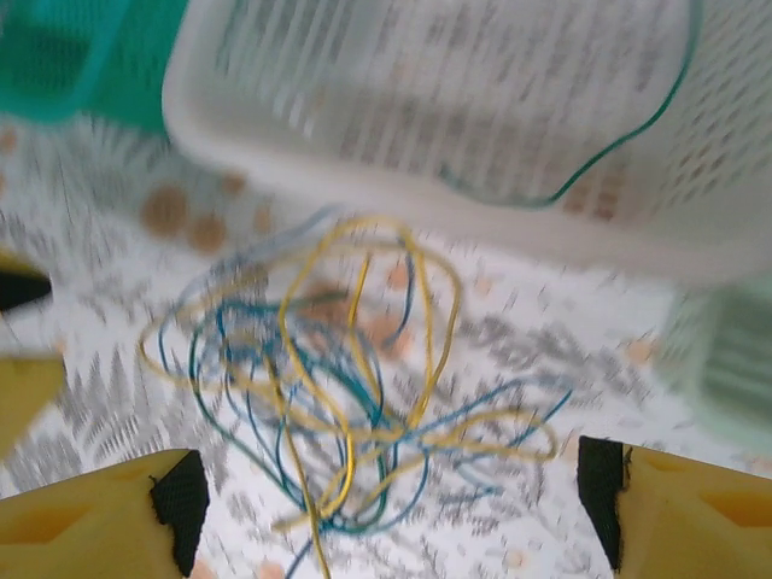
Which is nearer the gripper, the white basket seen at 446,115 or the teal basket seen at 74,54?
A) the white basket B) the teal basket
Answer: A)
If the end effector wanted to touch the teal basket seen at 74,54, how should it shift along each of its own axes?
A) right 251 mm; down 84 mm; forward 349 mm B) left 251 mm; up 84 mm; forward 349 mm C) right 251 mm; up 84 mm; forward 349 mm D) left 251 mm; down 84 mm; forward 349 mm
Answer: B)
